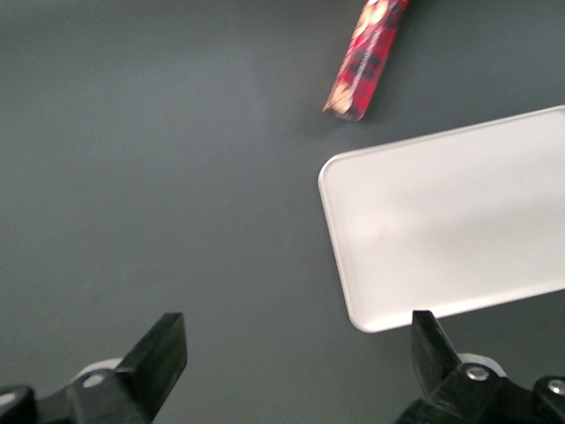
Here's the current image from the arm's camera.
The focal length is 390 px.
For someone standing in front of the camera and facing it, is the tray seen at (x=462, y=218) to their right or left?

Left

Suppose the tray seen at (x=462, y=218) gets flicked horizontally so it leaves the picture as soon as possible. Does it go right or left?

Right

